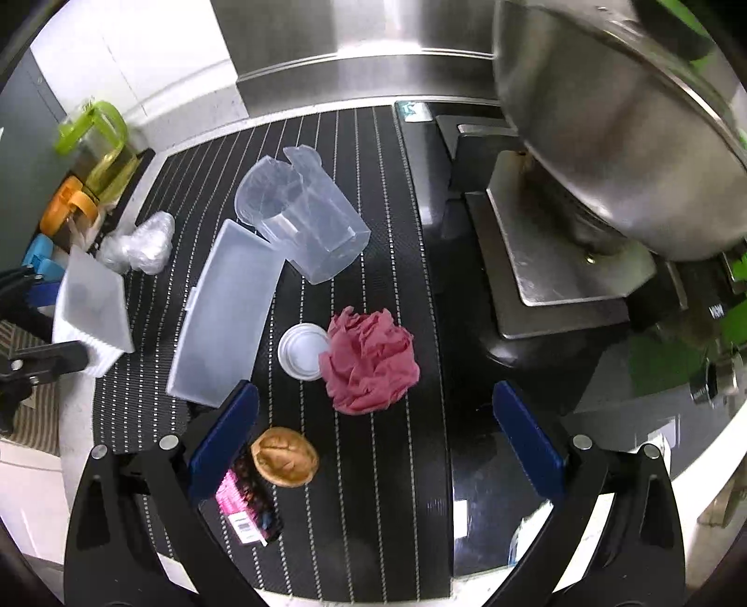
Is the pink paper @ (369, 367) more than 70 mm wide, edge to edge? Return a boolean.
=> false
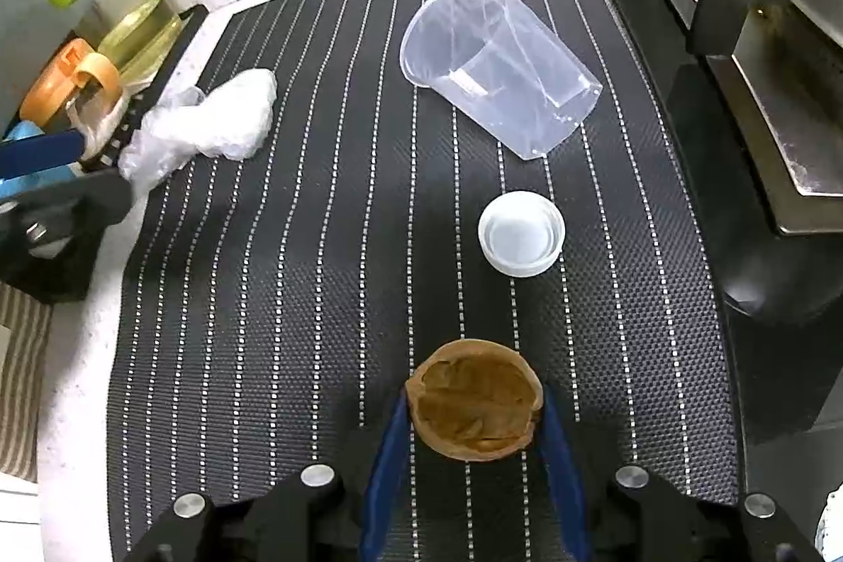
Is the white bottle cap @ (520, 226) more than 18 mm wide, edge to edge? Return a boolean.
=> true
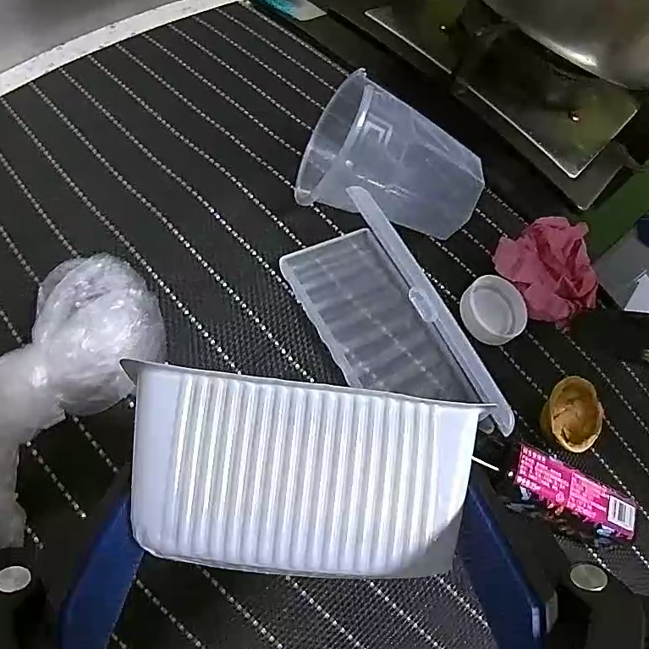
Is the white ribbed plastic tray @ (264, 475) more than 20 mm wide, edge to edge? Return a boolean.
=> true
